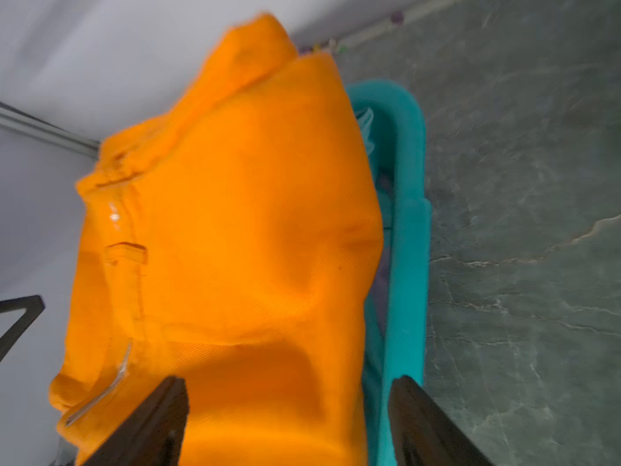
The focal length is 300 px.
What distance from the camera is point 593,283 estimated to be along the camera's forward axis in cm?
18.5

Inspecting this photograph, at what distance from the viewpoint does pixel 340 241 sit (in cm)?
13.7

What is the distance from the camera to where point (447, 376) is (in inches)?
8.35

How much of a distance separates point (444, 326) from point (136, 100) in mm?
517

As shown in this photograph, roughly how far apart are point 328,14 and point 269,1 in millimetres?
59

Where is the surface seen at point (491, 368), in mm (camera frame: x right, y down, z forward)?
(113, 80, 201)

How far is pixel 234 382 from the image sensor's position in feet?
0.49

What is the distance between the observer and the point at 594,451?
0.17 metres

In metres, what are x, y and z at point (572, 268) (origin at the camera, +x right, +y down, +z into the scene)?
(0.152, 0.019, 0.190)

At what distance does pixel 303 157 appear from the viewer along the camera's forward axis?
0.440ft

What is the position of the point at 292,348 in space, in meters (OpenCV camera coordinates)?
(-0.009, 0.052, 0.144)

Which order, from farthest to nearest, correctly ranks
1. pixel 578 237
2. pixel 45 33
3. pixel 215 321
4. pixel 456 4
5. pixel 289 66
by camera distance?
pixel 45 33
pixel 456 4
pixel 578 237
pixel 215 321
pixel 289 66

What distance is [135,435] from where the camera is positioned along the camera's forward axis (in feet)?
0.22

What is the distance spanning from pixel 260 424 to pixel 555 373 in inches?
6.73

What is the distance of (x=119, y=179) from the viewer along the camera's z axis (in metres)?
0.20

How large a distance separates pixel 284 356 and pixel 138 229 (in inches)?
5.19

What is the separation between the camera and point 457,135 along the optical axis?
23.6 centimetres

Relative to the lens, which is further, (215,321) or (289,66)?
(215,321)

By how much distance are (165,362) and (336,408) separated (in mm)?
120

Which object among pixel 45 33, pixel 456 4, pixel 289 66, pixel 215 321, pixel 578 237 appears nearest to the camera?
pixel 289 66

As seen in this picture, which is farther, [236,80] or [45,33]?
[45,33]

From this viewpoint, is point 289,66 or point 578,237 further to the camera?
point 578,237

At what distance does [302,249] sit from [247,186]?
38 mm
